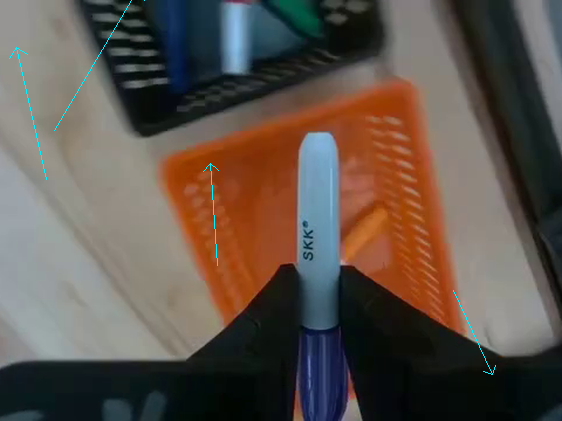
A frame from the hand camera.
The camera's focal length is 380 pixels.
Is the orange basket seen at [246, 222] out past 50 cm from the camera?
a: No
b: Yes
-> a
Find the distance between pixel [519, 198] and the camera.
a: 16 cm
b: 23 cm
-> b
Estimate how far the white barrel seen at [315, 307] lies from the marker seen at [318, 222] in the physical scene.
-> 2 cm
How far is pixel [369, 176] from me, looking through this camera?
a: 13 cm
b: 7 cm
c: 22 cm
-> c
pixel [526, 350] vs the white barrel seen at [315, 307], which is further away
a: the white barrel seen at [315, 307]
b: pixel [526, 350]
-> b
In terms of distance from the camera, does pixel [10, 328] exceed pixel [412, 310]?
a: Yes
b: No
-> a
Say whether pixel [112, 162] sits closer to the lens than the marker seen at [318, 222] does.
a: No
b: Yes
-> a
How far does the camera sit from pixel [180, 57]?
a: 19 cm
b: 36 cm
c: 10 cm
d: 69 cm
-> a
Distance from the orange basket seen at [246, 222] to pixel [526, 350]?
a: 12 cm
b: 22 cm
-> b
